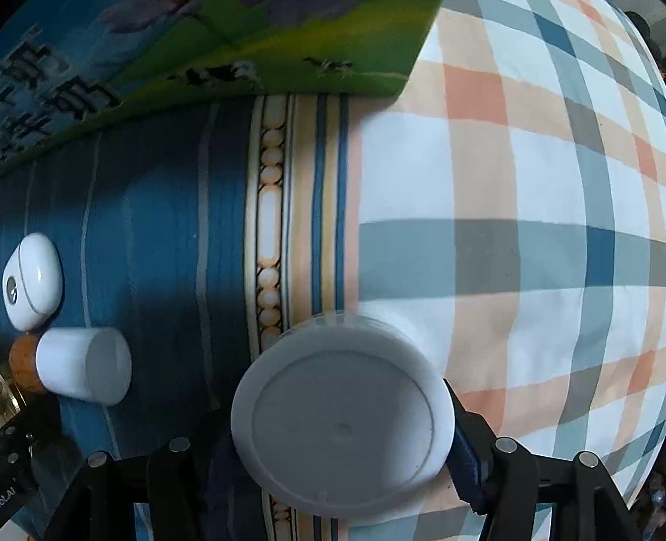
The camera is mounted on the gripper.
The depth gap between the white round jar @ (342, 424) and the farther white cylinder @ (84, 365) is 0.024 m.
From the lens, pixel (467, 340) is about 0.135 m away.
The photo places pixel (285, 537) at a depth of 0.133 m.
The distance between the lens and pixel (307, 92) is 0.129 m.
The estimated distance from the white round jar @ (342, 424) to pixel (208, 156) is 0.127 m.
